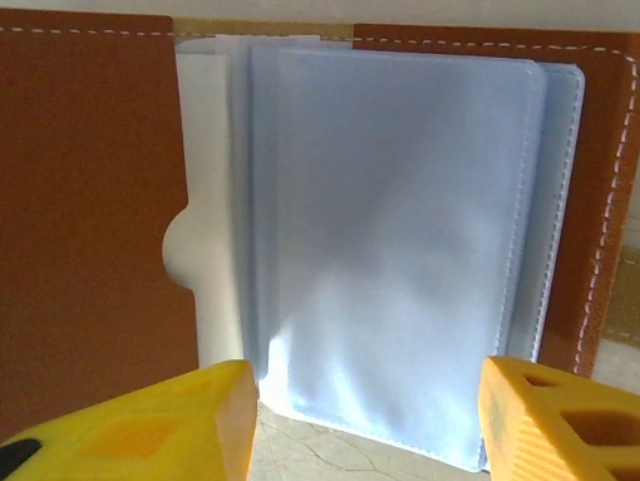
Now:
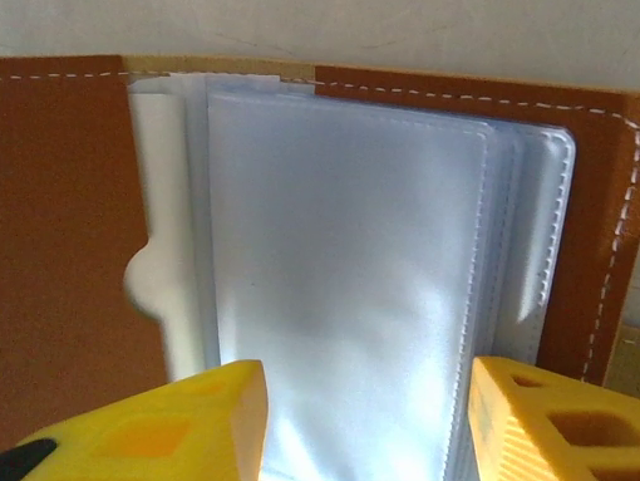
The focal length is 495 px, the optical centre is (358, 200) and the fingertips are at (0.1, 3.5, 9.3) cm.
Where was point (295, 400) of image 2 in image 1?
[345, 341]
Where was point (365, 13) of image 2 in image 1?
out of view
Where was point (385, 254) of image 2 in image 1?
[437, 194]
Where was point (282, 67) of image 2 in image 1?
[322, 27]
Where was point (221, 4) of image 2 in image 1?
out of view
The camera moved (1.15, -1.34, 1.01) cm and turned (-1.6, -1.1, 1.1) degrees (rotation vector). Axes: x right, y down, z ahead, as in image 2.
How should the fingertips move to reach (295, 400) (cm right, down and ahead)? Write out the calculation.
Match in image 1: (345, 341)
Lens distortion: small
Corrected for the turn = (345, 341) rotated by (1.6, 1.1, -1.1) degrees = (357, 326)
Disparity in y = 326 - 400 = -74 px
Pixels from centre = 326 - 200 = 126 px
Depth = (focal length * move down - pixels from centre * move ahead) / disparity = (495 * (-1.34) - 126 * 1.01) / (-74) = (-663.3 - 127.26) / (-74) = -790.56 / (-74) = 10.7 cm
Right of the camera = (x - centre x) * depth / focal length = (295 - 358) * 10.7 / 495 = -1.4 cm
Down from the camera = (y - centre y) * depth / focal length = (400 - 200) * 10.7 / 495 = 4.3 cm
From the fingertips = (right, down, depth) - fingertips = (-1.4, 4.3, 10.7) - (0.1, 3.5, 9.3) = (-1.5, 0.8, 1.4) cm
Between the fingers? maybe
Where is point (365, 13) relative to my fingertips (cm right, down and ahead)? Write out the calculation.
Match in image 1: out of view, so can't triangulate
Depth ≈ 9.0 cm
Right of the camera = (x - centre x) * depth / focal length = (365 - 358) * 9.0 / 495 = 0.1 cm
Down from the camera = (y - centre y) * depth / focal length = (13 - 200) * 9.0 / 495 = -3.4 cm
From the fingertips = (right, down, depth) - fingertips = (0.1, -3.4, 9.0) - (0.1, 3.5, 9.3) = (0.0, -6.9, -0.3) cm
Between the fingers? no
